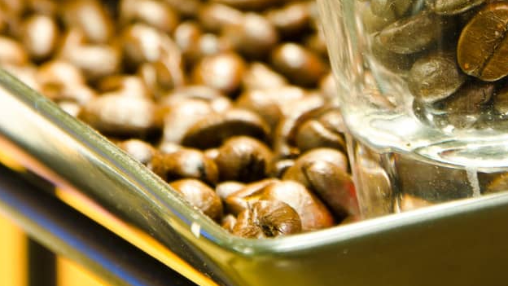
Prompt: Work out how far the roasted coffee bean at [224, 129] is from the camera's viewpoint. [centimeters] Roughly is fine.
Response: 27 cm

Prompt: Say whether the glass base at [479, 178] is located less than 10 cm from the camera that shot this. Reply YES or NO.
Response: NO

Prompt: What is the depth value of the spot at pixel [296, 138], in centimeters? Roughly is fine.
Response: 26 cm

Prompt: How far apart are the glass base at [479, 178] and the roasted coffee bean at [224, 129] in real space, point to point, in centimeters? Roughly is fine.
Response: 5 cm

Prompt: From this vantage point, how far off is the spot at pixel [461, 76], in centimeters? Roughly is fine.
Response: 22 cm

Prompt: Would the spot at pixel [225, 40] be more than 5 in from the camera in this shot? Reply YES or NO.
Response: YES

